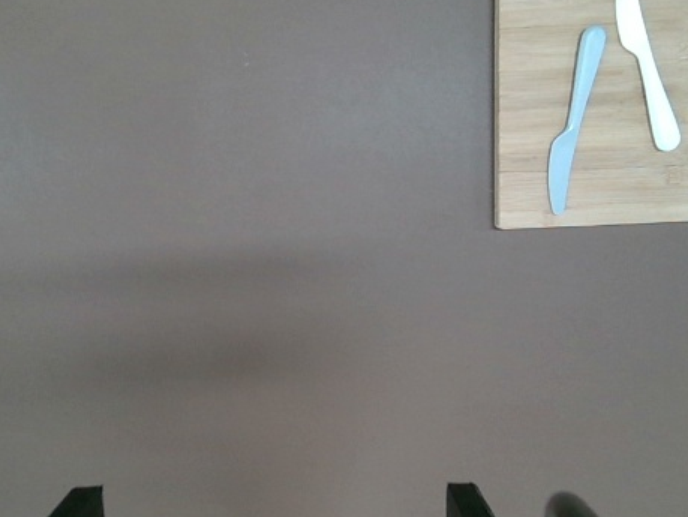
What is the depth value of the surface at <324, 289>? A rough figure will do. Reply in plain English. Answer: The depth of the surface at <324, 289> is 60 cm.
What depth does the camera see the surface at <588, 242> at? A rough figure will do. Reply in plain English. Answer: The depth of the surface at <588, 242> is 59 cm.
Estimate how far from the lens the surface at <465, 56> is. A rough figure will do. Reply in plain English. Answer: The surface at <465, 56> lies at roughly 57 cm from the camera.
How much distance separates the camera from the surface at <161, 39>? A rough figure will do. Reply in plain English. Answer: Relative to the camera, the surface at <161, 39> sits at a depth of 56 cm.
